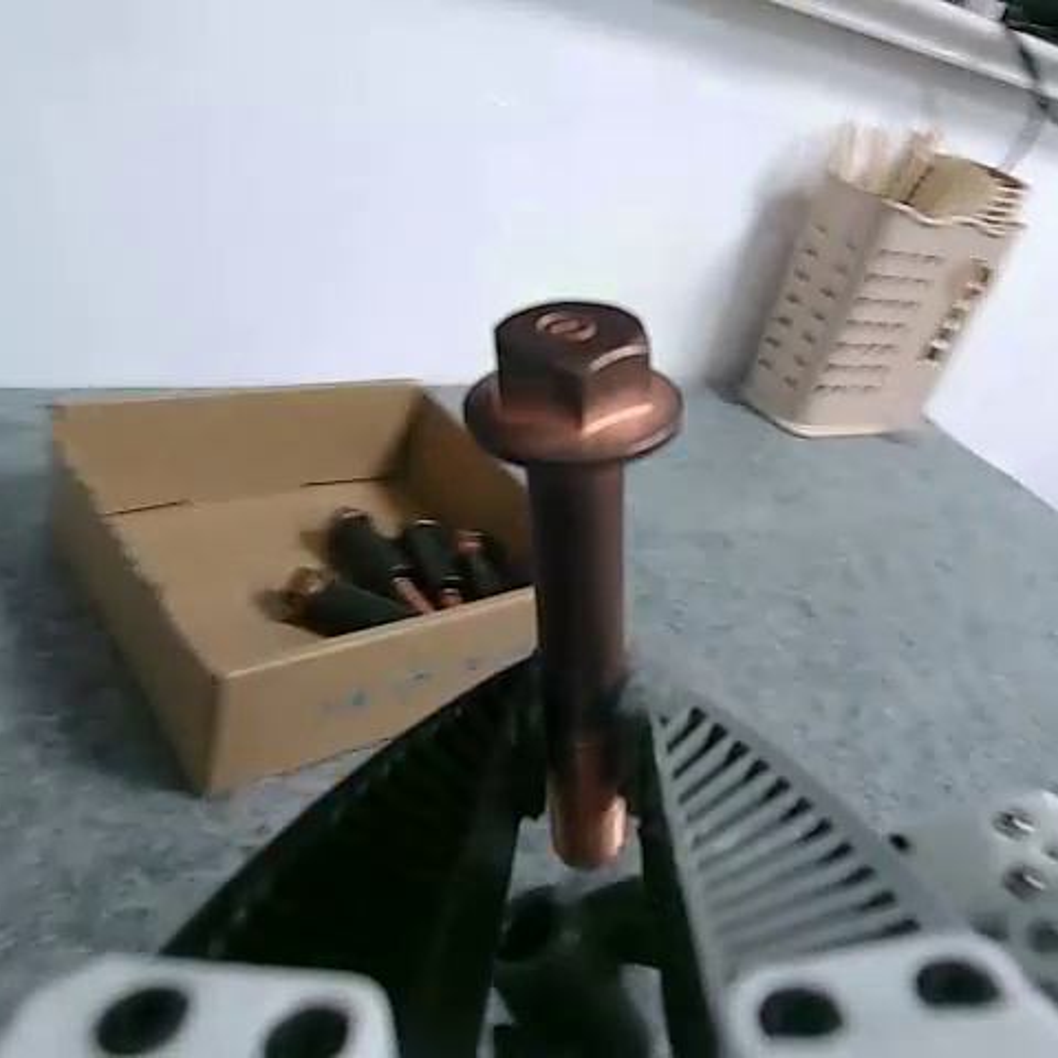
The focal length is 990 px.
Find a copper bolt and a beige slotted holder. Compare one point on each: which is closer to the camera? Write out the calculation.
Copper bolt: at (569, 574), depth ≈ 11.0 cm
Beige slotted holder: at (878, 287), depth ≈ 62.2 cm
Depths: 11.0 < 62.2
Closer: copper bolt
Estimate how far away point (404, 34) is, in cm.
46.1
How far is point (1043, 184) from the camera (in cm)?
75.3
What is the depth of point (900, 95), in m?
0.65
